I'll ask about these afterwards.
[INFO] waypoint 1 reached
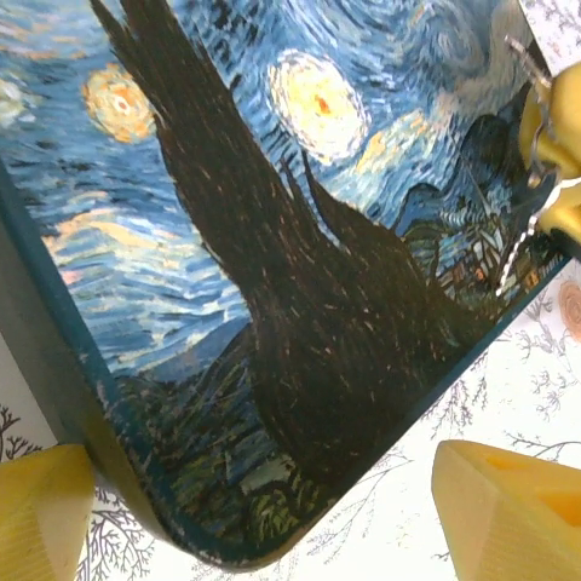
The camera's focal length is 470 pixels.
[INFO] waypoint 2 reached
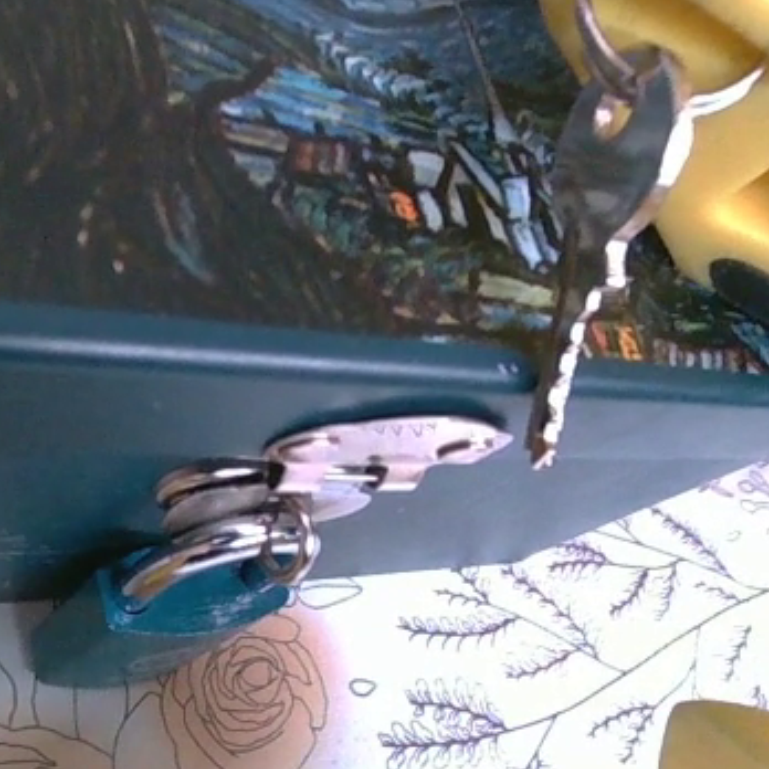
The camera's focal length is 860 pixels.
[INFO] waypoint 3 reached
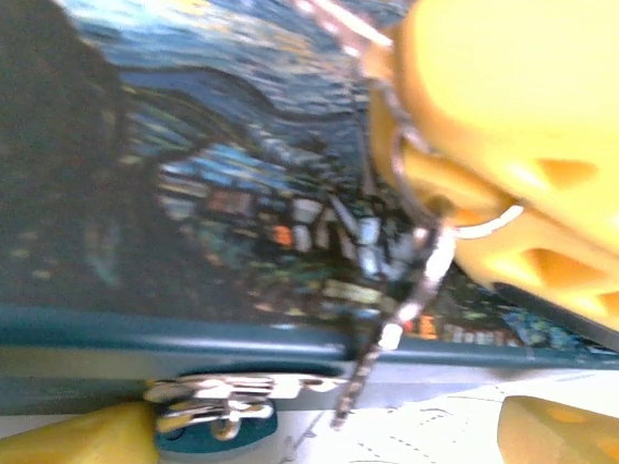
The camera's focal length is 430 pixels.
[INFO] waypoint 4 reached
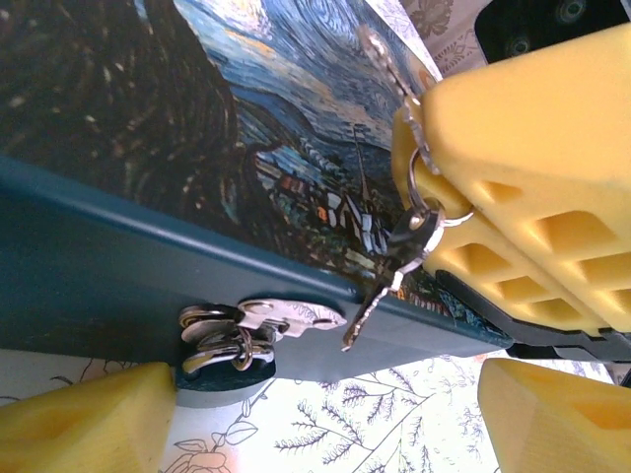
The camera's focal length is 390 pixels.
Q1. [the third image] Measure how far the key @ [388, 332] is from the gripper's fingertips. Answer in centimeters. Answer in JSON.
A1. {"estimate_cm": 5.1}

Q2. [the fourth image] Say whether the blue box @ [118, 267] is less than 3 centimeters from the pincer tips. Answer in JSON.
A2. {"estimate": false}

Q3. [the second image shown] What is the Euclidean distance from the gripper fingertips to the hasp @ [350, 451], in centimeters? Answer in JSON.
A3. {"estimate_cm": 3.9}

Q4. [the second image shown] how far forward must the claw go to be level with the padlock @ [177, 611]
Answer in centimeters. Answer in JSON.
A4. {"estimate_cm": 0.6}

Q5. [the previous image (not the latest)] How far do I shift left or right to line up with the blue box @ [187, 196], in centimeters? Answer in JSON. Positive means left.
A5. {"left_cm": 1.6}

